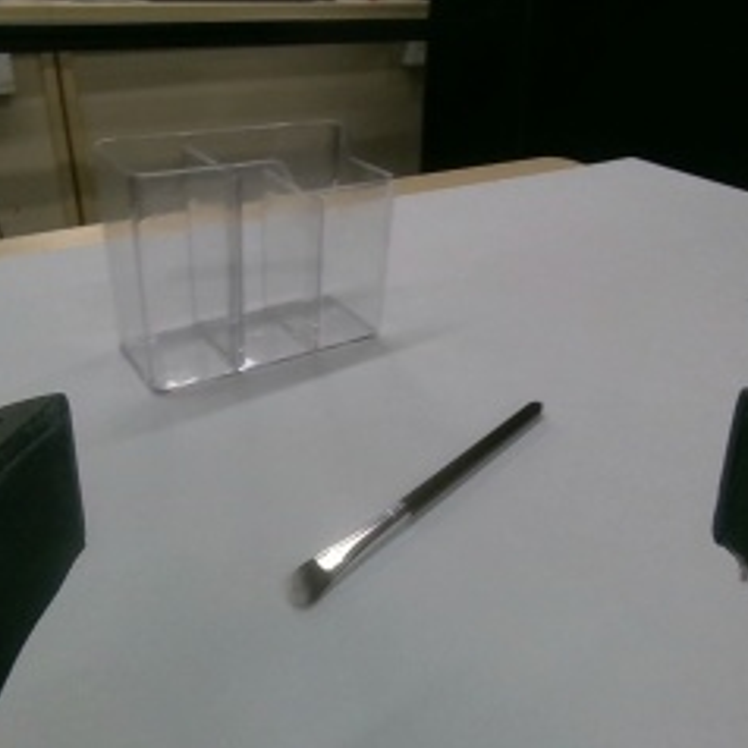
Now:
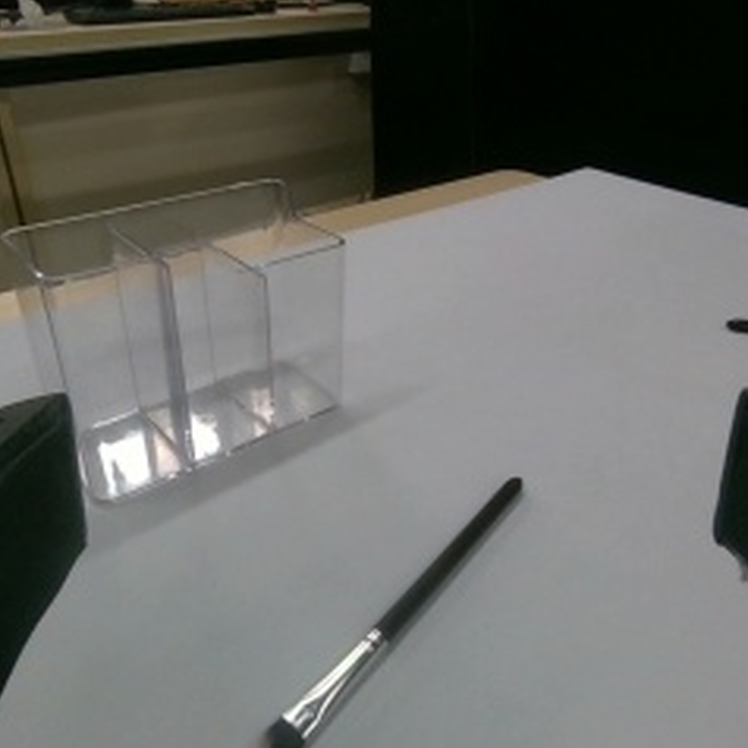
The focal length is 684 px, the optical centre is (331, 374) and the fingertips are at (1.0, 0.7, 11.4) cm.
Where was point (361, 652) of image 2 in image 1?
[387, 517]
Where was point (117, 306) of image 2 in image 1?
[186, 239]
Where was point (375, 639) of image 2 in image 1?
[400, 509]
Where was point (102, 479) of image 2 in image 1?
[162, 373]
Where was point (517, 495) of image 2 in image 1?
[536, 415]
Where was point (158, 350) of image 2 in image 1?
[222, 274]
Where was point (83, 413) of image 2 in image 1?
[151, 311]
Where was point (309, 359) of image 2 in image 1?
[353, 296]
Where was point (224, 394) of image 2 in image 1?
[273, 317]
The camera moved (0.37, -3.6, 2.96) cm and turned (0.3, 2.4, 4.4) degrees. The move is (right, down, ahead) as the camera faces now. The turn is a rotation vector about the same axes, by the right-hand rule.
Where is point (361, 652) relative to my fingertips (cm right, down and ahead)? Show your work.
Same point in image 1: (387, 517)
Lens distortion: small
With the camera's turn undone = (387, 517) rotated by (-0.3, -2.4, -4.4) degrees = (369, 517)
Disparity in y = 517 - 652 = -135 px
Pixels from centre = 517 - 374 = 143 px
Depth = (focal length · move down - pixels from centre · move ahead) / disparity = (684 · (-3.6) - 143 · 2.96) / (-135) = (-2462.4 - 423.28) / (-135) = -2885.68 / (-135) = 21.4 cm
Right of the camera = (x - centre x) · depth / focal length = (361 - 331) · 21.4 / 684 = 0.9 cm
Down from the camera = (y - centre y) · depth / focal length = (652 - 374) · 21.4 / 684 = 8.7 cm
From the fingertips = (right, down, depth) - fingertips = (0.9, 8.7, 21.4) - (1.0, 0.7, 11.4) = (-0.1, 8.0, 10.0) cm
Would closing now pinch that exact spot? no
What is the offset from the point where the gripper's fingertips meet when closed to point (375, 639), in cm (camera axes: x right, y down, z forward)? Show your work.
Same point in image 1: (400, 509)
Lens distortion: small
With the camera's turn undone = (400, 509) rotated by (-0.3, -2.4, -4.4) degrees = (381, 508)
Disparity in y = 508 - 639 = -131 px
Pixels from centre = 508 - 374 = 134 px
Depth = (focal length · move down - pixels from centre · move ahead) / disparity = (684 · (-3.6) - 134 · 2.96) / (-131) = (-2462.4 - 396.64) / (-131) = -2859.04 / (-131) = 21.8 cm
Right of the camera = (x - centre x) · depth / focal length = (375 - 331) · 21.8 / 684 = 1.4 cm
Down from the camera = (y - centre y) · depth / focal length = (639 - 374) · 21.8 / 684 = 8.4 cm
From the fingertips = (right, down, depth) - fingertips = (1.4, 8.4, 21.8) - (1.0, 0.7, 11.4) = (0.4, 7.7, 10.4) cm
Would closing now pinch that exact spot? no
